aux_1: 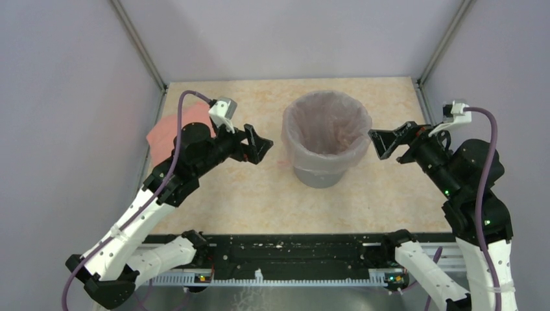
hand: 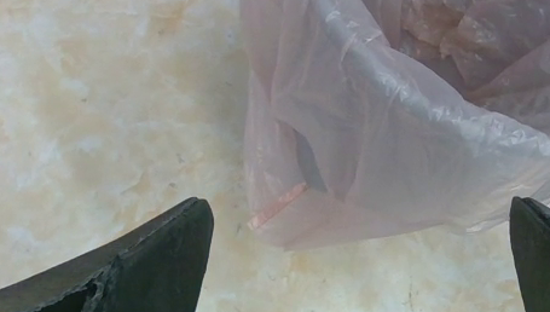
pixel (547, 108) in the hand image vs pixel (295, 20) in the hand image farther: Pixel (547, 108) in the hand image
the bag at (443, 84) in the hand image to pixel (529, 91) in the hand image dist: 150 mm
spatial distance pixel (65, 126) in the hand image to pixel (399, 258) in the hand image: 322 mm
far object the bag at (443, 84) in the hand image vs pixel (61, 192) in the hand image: Pixel (61, 192) in the hand image
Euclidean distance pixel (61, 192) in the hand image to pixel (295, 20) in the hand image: 290 mm
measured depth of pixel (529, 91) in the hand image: 353 mm
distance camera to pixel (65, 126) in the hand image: 480 mm
